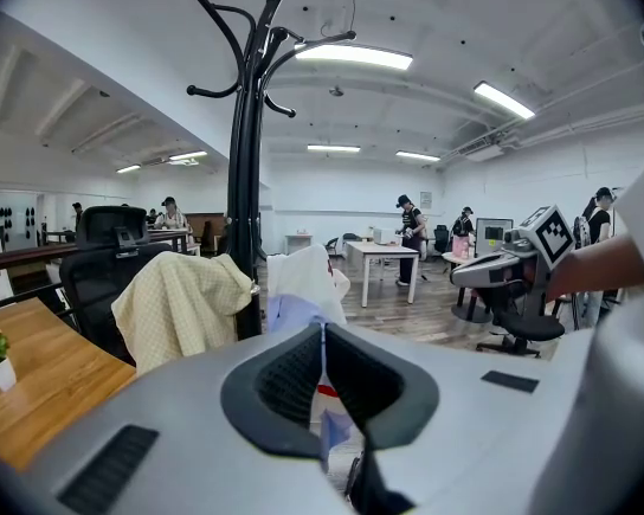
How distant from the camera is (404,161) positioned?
471.8cm

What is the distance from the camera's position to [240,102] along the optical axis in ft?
0.738

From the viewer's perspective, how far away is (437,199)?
506.0 cm

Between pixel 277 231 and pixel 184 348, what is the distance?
5.298m

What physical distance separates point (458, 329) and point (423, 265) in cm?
316.7

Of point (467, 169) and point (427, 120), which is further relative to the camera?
point (467, 169)

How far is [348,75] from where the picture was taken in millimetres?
1851

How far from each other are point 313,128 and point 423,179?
3.749 meters

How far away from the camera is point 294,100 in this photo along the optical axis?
2.564 m

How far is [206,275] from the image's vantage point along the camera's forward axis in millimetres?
222

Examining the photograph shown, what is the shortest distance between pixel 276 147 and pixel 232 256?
5.193 metres

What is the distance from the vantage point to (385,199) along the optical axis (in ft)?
16.721

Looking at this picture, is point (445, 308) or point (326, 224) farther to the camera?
point (326, 224)

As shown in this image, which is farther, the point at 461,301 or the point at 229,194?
the point at 461,301

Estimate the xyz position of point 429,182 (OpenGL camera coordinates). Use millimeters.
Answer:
(3471, 2341, -4939)

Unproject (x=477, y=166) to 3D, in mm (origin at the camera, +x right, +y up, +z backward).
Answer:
(4088, 2273, -3415)

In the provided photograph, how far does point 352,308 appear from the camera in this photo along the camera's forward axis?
230.8 centimetres
